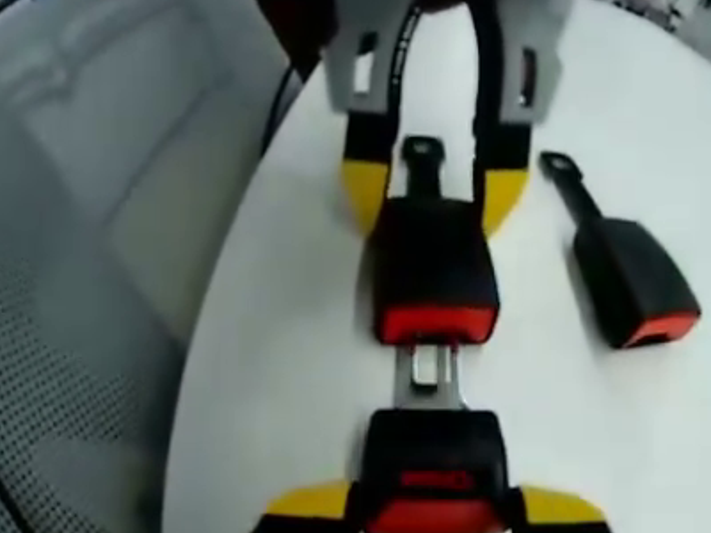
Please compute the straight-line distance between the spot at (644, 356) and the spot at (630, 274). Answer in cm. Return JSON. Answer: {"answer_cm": 4.5}
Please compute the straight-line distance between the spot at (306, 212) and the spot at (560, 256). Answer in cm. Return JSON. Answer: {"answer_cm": 14.4}
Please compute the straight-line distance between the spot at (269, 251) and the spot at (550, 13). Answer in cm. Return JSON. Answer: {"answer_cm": 17.4}
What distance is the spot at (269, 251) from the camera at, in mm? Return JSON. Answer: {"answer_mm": 197}
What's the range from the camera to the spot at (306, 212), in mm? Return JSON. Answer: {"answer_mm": 213}
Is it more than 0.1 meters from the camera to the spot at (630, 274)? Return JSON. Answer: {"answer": true}
